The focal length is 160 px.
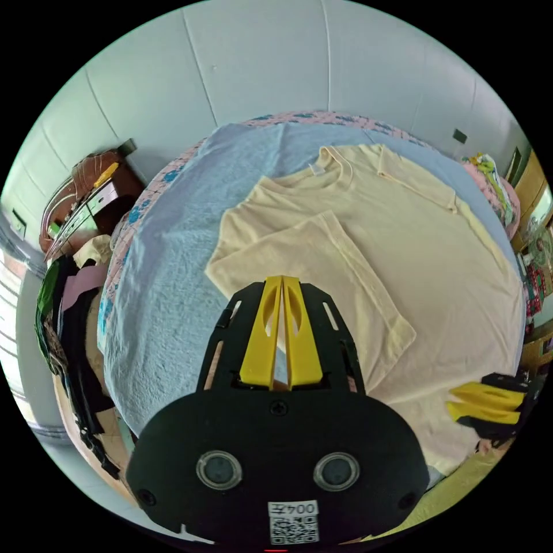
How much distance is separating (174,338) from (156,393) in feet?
0.345

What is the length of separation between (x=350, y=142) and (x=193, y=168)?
0.481 metres

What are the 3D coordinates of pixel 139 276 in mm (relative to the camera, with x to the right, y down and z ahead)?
(-269, -10, 243)

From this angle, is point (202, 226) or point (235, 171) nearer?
point (202, 226)

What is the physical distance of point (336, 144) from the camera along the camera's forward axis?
1.203 ft

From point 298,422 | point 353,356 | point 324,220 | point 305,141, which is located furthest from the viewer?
point 305,141

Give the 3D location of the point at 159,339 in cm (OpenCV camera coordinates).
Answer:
(-19.2, 9.2, 20.9)

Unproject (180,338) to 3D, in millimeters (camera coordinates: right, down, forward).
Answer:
(-149, 85, 208)

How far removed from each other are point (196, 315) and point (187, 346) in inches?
1.87

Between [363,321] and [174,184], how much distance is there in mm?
507

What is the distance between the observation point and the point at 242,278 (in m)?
0.218

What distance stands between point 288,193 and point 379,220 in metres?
0.173

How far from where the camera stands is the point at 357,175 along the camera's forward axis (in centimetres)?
28.8

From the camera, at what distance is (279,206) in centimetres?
26.4

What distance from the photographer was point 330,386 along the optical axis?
2.22 inches

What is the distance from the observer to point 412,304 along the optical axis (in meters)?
0.189

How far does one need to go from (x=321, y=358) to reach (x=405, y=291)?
8.38 inches

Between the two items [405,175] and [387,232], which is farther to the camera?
[405,175]

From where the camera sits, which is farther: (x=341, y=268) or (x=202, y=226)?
(x=202, y=226)

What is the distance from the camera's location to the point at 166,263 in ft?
0.841

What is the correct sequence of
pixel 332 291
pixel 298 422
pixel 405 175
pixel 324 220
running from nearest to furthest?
1. pixel 298 422
2. pixel 332 291
3. pixel 324 220
4. pixel 405 175

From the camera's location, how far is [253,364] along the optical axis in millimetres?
64

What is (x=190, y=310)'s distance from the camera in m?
0.222
